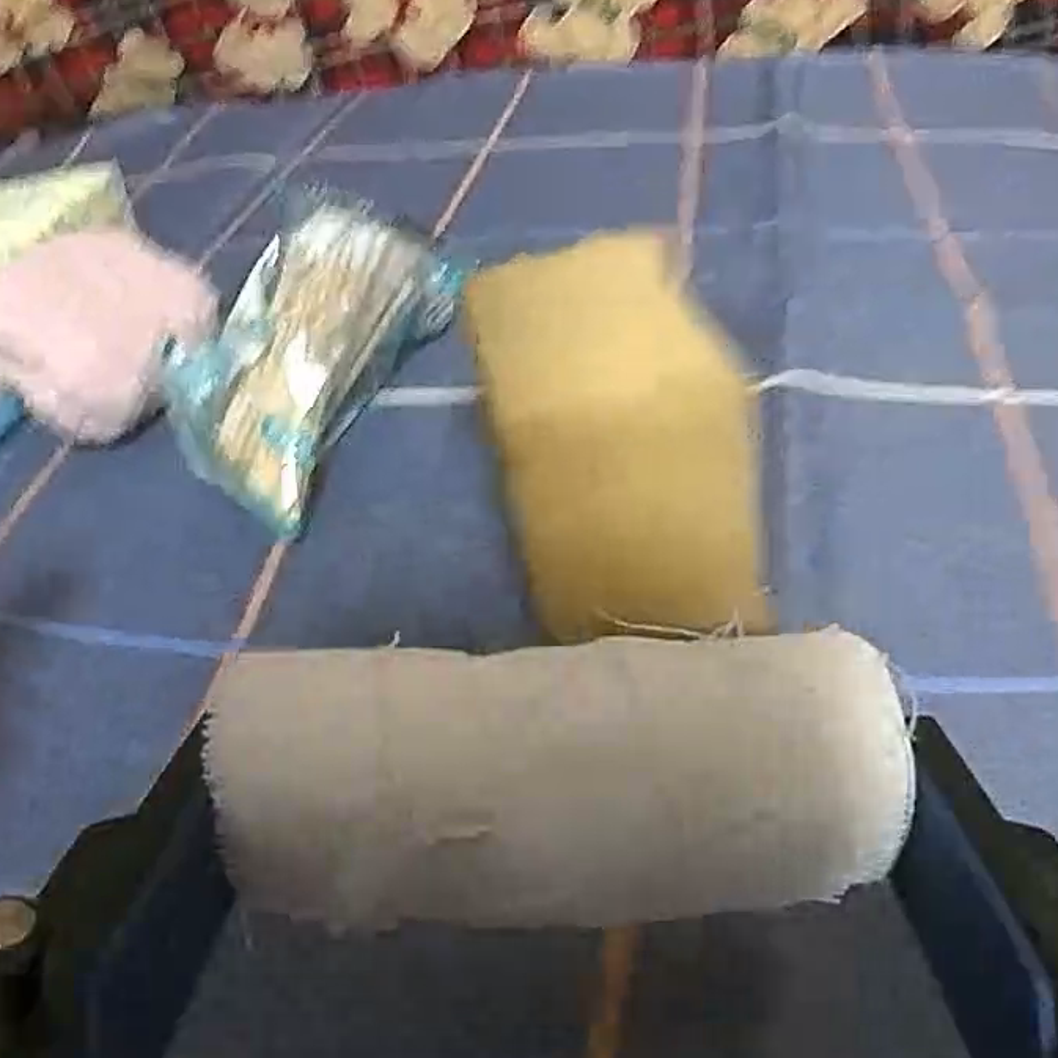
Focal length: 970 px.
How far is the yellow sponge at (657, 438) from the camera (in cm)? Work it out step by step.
Physical size ~ 4.1 cm
Endpoints: (504, 476), (754, 414)
Apparent size = sqrt((754 - 504)**2 + (476 - 414)**2) = 258 px
Depth = focal length * physical size / apparent size = 970 * 4.1 / 258 = 15.4 cm
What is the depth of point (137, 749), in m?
0.18
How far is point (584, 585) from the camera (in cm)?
16.4
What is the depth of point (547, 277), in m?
0.17
